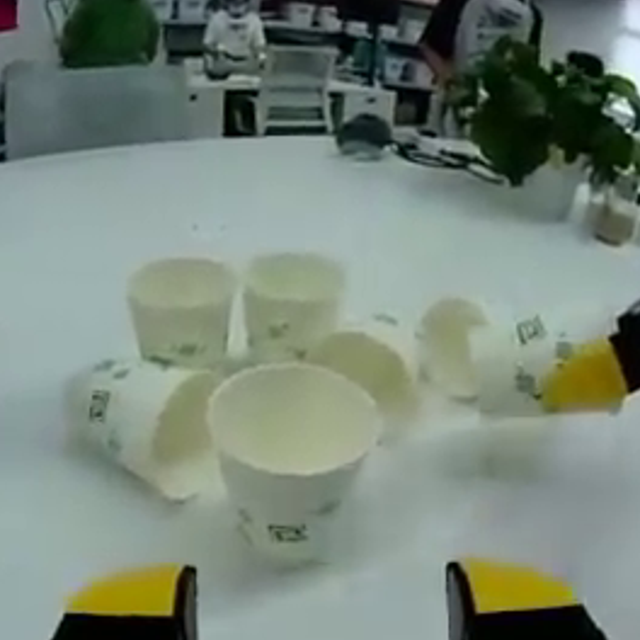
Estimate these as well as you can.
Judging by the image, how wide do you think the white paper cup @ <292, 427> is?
0.069 meters
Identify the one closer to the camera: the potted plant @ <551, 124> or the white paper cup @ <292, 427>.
the white paper cup
